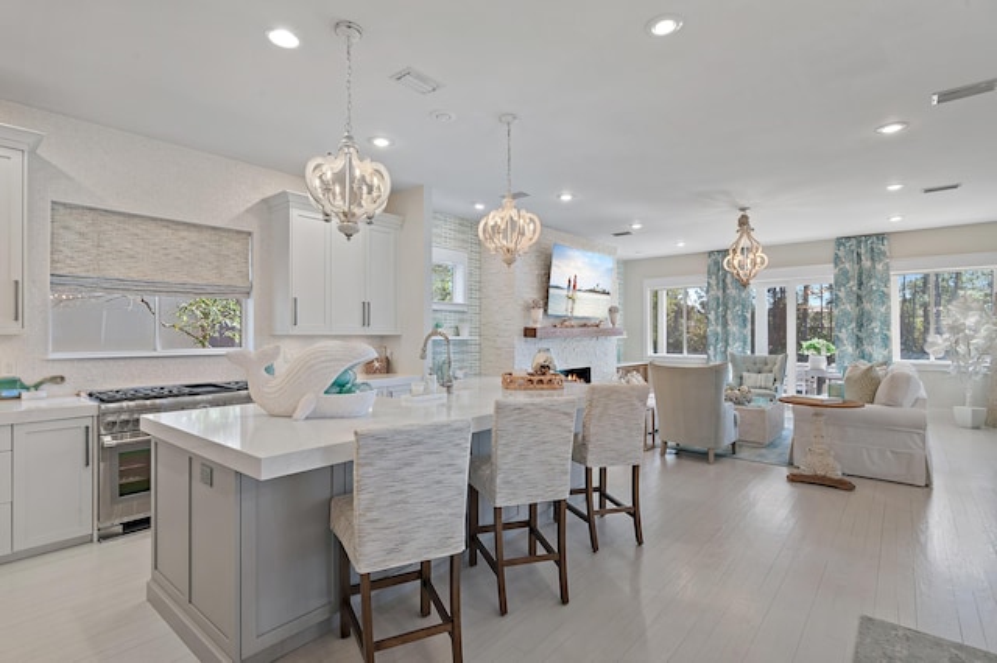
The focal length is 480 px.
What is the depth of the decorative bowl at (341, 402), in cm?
225.0
